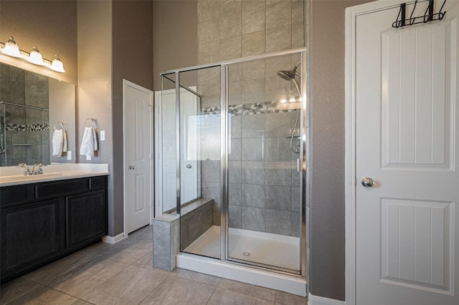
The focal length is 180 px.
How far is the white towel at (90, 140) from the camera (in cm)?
237.7
